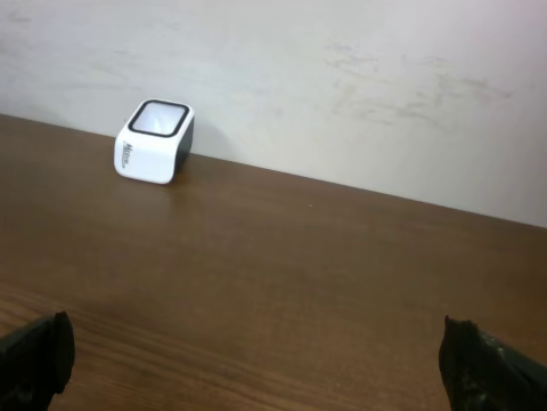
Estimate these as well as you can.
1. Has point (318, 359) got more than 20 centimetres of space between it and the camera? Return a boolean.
true
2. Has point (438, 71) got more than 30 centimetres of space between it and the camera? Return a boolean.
true
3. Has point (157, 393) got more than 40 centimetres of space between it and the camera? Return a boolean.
false
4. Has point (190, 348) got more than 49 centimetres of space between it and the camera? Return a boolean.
false
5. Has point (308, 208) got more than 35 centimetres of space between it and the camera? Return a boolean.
true
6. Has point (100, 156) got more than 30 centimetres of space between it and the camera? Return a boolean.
true
